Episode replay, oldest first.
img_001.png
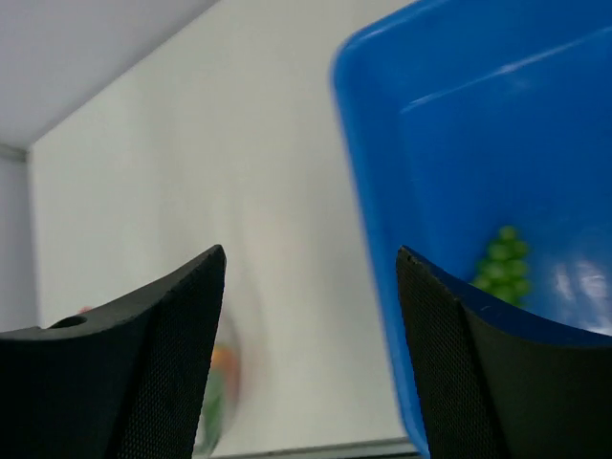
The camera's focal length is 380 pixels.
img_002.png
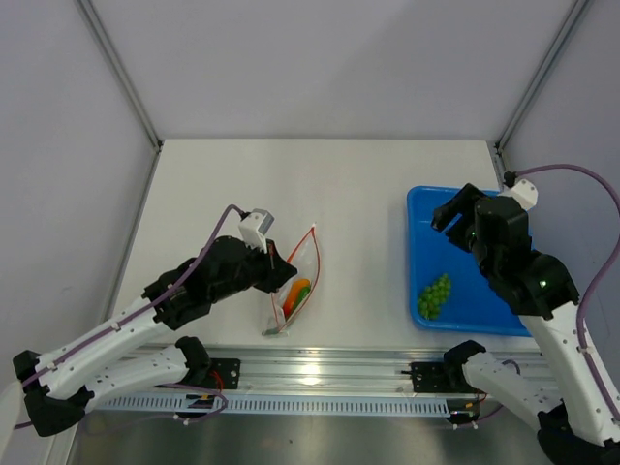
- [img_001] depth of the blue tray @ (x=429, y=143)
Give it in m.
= 0.443
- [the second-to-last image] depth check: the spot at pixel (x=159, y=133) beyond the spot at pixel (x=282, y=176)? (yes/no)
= Yes.
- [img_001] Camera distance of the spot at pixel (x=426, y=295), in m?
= 0.110
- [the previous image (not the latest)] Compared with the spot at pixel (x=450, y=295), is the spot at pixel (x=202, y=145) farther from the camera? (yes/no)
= Yes.
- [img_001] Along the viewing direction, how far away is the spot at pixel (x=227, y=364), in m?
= 0.529
